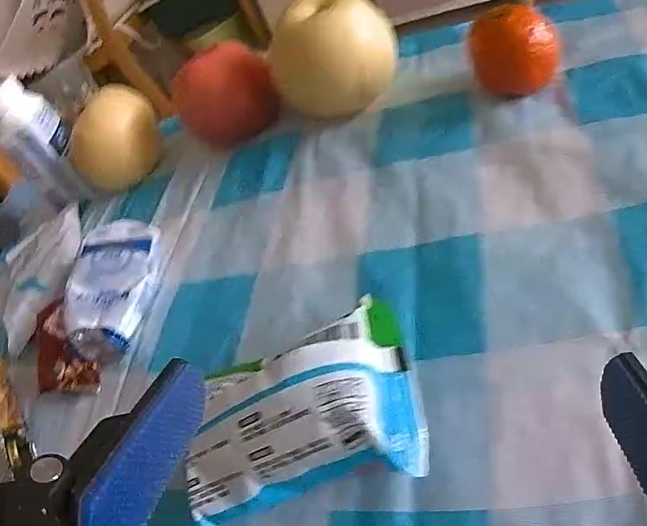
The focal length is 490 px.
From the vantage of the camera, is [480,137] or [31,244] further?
[31,244]

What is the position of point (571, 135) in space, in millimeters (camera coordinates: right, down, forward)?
(118, -61, 209)

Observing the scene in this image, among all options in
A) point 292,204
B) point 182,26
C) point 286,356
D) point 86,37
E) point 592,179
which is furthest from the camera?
point 182,26

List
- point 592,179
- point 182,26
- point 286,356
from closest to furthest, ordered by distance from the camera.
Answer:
point 286,356
point 592,179
point 182,26

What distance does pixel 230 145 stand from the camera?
34.1 cm

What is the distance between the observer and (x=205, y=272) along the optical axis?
267 mm

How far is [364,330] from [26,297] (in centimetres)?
27.5

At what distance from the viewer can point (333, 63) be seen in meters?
0.264

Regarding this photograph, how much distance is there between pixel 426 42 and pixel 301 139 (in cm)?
11.6

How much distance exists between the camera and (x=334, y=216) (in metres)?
0.249

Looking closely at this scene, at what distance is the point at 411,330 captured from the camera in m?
0.187

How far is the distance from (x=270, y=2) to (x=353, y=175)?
115.8 cm

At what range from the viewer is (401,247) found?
0.709 feet

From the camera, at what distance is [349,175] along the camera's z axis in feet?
0.865

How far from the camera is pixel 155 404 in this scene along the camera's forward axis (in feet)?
0.311

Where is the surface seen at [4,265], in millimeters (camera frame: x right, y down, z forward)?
(-330, 9, 430)

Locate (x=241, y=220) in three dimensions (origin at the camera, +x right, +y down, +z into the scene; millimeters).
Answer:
(-47, -24, 281)

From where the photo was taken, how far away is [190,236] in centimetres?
29.6

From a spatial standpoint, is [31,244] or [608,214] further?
[31,244]

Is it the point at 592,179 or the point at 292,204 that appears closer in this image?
the point at 592,179

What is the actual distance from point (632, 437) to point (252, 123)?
0.977 ft

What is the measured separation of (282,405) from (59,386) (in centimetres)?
17.5

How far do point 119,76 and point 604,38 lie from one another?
143.0 cm
